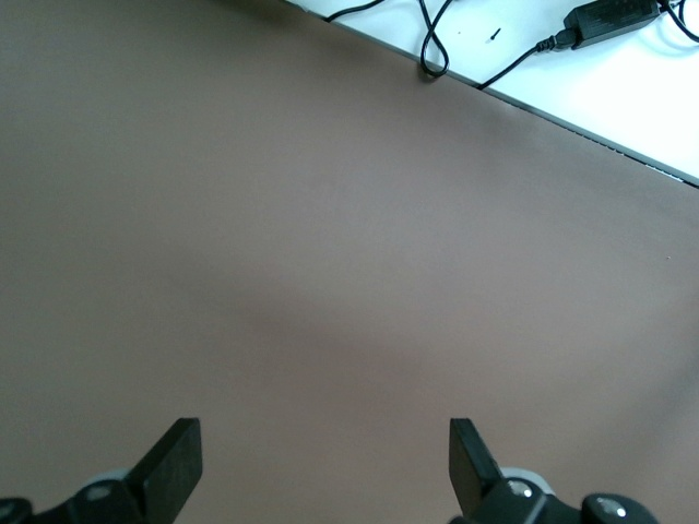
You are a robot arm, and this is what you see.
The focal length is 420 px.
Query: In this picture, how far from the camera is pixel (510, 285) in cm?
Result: Approximately 57.5 centimetres.
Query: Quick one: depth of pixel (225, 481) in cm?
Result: Approximately 58.2 centimetres.
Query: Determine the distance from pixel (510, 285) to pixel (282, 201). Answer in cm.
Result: Approximately 33.0 centimetres.
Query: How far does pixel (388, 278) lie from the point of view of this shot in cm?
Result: Approximately 57.4 centimetres.
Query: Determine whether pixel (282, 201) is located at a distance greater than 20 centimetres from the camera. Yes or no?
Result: Yes.
